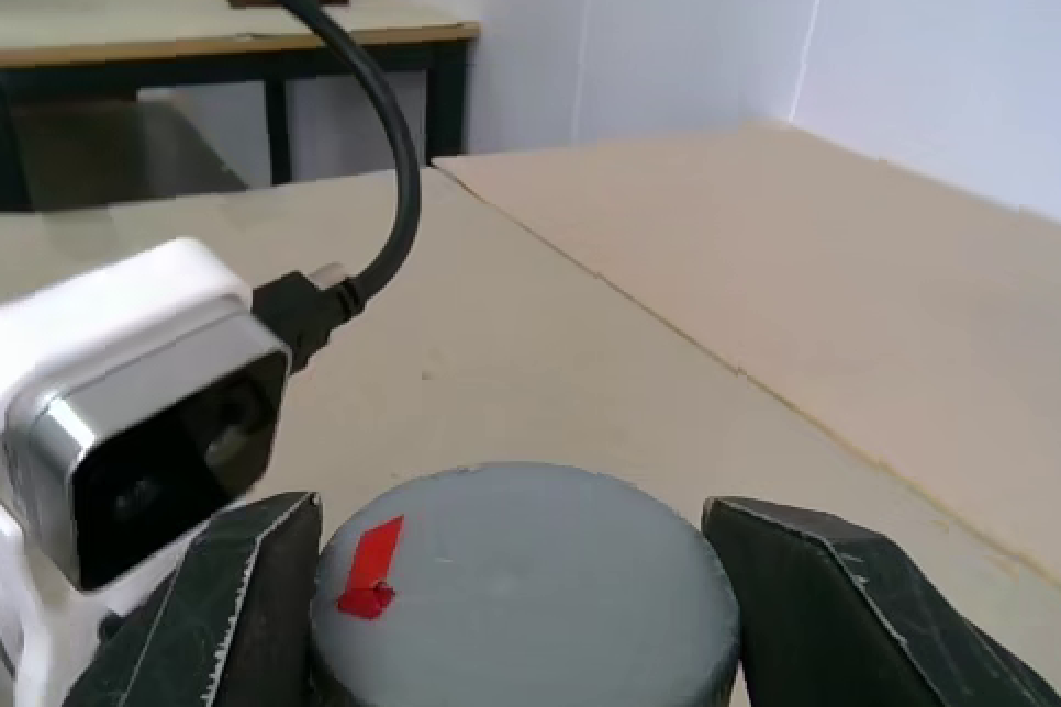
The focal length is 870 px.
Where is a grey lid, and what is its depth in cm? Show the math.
Pixel: (548, 664)
Endpoints: (315, 638), (736, 638)
Size in the image = 736 - 315 = 421 px
Physical size: about 4.1 cm
Distance = focal length * physical size / size in the image = 870 * 4.1 / 421 = 8.5 cm
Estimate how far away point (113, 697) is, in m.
0.064
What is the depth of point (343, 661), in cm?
8.3
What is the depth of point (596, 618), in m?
0.087
